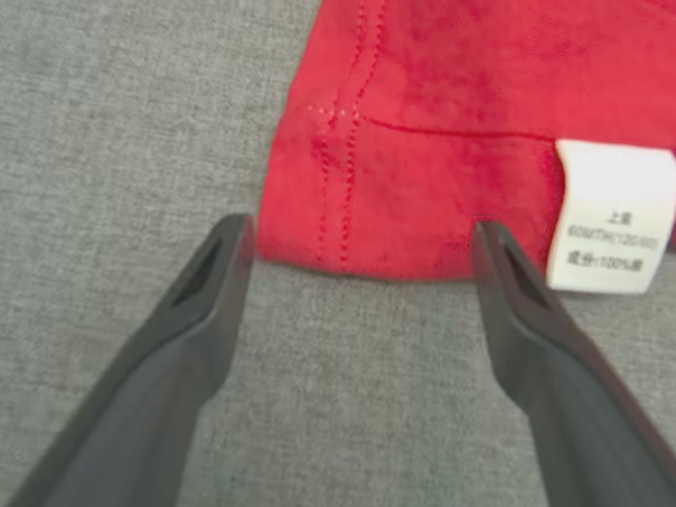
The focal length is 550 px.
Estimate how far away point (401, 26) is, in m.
0.12
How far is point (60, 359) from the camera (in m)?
0.10
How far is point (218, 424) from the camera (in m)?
0.10
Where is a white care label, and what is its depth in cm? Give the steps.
Pixel: (621, 178)
Endpoints: (608, 292), (619, 144)
Apparent size = √((619 − 608)² + (292 − 144)²) = 148 px
True size ≈ 2.9 cm
Depth = focal length × true size ÷ apparent size = 550 × 2.9 ÷ 148 = 10.8 cm
